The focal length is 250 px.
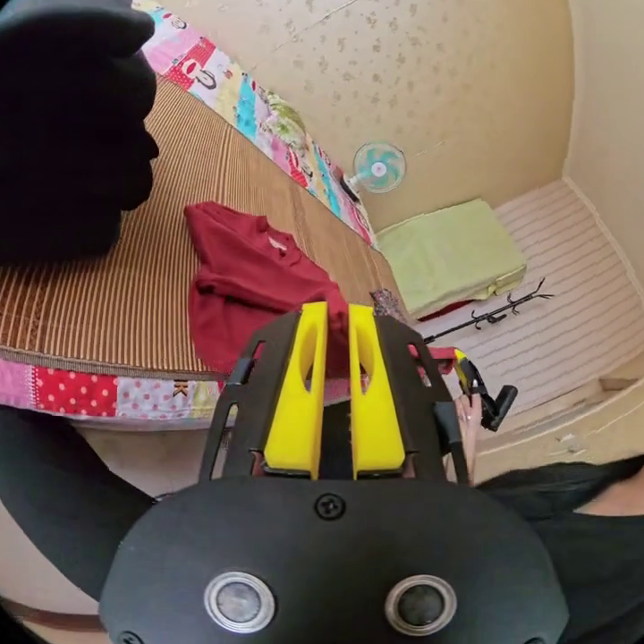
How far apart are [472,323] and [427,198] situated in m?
1.456

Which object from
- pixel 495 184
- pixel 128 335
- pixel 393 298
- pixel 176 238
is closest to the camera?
pixel 128 335

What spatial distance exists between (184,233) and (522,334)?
10.241 ft

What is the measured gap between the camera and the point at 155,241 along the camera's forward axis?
0.383 m

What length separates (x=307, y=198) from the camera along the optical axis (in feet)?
3.531

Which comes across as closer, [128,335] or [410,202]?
[128,335]

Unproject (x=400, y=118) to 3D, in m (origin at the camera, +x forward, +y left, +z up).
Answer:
(1.490, -0.577, 1.558)

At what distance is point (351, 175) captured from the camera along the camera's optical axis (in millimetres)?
1923

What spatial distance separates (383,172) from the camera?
161.6cm

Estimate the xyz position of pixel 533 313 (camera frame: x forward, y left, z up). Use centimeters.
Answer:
(221.2, -235.9, 7.0)

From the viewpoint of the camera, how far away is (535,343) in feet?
7.155

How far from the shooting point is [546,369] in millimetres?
2080

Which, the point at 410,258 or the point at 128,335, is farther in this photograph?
the point at 410,258

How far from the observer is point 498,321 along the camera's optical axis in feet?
7.757

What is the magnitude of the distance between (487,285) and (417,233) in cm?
97.3

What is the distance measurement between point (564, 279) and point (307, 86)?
3172mm

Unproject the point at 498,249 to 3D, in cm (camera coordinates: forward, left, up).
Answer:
(220.5, -187.1, 76.4)

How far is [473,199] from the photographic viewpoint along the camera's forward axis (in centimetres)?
239.7

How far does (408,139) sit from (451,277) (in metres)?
1.430

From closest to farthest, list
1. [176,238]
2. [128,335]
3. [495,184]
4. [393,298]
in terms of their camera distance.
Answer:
[128,335]
[176,238]
[393,298]
[495,184]

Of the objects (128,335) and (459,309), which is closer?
(128,335)

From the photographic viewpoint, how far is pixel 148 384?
0.310 meters

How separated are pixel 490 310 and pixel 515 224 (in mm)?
1150
